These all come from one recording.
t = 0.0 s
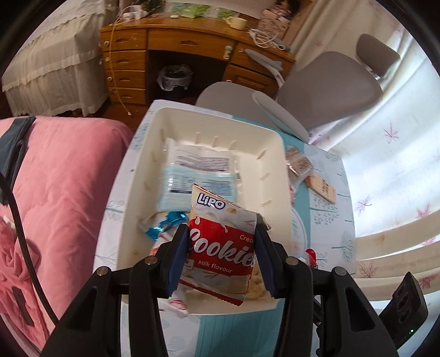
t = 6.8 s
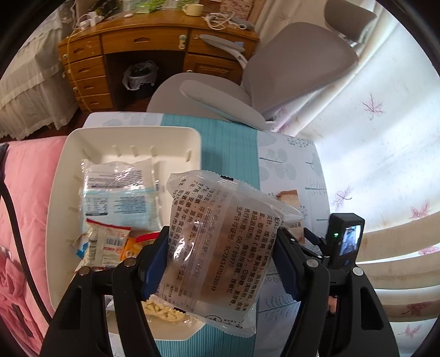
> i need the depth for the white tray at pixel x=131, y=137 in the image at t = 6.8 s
25.9 cm
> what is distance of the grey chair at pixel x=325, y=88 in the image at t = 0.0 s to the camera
49.4 cm
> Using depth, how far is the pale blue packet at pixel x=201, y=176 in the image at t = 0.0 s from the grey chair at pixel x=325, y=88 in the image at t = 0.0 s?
62.1 cm
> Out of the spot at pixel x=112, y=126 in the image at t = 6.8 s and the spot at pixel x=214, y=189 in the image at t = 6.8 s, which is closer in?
the spot at pixel x=214, y=189 in the image at t = 6.8 s
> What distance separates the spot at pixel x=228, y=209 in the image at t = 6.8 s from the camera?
10.1 cm
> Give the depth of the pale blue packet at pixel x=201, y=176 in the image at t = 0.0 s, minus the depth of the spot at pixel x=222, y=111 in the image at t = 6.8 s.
-5.8 cm
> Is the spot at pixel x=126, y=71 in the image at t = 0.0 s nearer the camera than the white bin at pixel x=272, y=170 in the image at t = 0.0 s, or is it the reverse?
the white bin at pixel x=272, y=170 in the image at t = 0.0 s
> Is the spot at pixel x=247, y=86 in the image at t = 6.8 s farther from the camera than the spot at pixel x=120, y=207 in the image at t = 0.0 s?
yes
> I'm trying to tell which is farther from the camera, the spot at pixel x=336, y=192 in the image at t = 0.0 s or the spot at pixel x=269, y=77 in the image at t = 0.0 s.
the spot at pixel x=269, y=77 in the image at t = 0.0 s
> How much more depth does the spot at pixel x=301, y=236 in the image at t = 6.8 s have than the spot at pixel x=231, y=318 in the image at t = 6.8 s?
23.5 cm
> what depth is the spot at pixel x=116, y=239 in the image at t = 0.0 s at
24.9 cm
